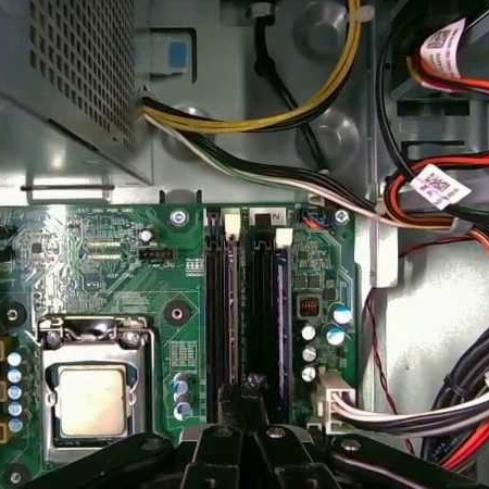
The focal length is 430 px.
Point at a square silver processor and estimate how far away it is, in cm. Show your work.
Pixel: (90, 406)
Opposite edges: (91, 365), (91, 437)
Apparent span = 437 - 365 = 72 px
Real span ≈ 3.3 cm
Depth = focal length × real span / apparent span = 430 × 3.3 / 72 = 19.7 cm
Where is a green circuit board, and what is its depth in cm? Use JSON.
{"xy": [54, 260], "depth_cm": 19.4}
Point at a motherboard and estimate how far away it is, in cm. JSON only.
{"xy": [39, 334], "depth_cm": 19.1}
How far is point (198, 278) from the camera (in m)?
0.19
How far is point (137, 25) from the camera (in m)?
0.17
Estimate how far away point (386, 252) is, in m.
0.20
